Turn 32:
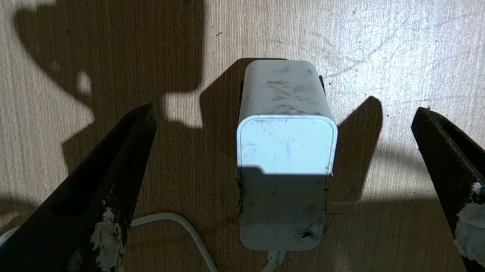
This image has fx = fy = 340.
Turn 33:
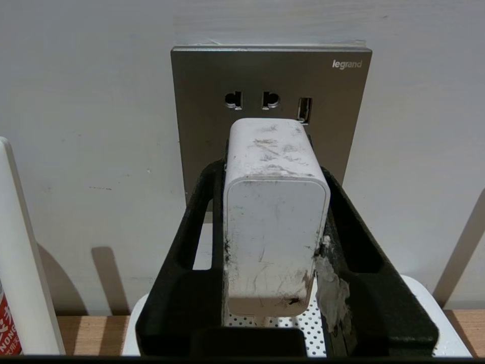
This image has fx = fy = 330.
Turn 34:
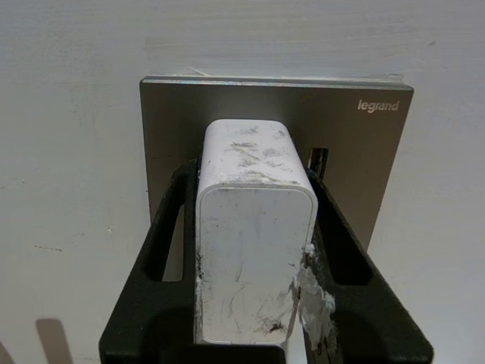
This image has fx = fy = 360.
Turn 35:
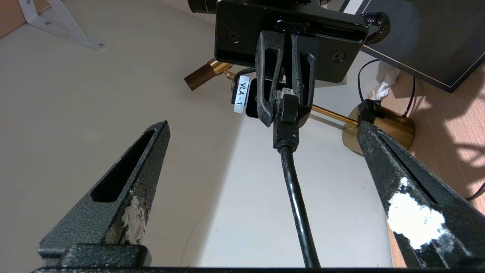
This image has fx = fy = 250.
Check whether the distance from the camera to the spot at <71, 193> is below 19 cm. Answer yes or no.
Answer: no
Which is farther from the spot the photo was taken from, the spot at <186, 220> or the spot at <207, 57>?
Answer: the spot at <207, 57>
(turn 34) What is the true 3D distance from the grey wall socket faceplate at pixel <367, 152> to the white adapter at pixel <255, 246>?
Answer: roughly 6.1 cm
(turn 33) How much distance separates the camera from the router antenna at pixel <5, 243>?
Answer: roughly 11.4 cm
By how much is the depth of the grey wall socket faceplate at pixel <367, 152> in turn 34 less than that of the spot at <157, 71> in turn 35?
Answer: 39.6 cm
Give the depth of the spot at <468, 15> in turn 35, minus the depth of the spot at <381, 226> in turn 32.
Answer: 28.0 cm
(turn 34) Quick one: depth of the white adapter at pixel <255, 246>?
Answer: roughly 9.8 cm
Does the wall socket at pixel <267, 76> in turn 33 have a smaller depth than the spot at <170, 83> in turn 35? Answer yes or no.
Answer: yes
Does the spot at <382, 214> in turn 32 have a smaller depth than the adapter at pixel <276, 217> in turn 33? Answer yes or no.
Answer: no
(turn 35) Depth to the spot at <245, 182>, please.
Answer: roughly 46.9 cm
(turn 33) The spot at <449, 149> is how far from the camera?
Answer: roughly 19.4 cm
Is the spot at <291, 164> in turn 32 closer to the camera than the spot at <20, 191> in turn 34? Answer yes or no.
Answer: yes
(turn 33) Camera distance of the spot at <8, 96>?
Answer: roughly 15.7 cm
